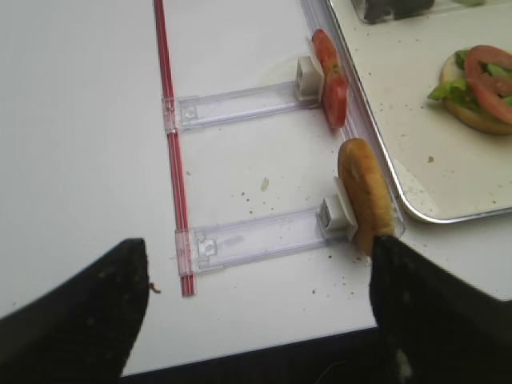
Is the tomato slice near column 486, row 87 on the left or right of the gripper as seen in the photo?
The tomato slice near column 486, row 87? right.
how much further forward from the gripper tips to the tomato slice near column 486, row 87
24.4 cm ahead.
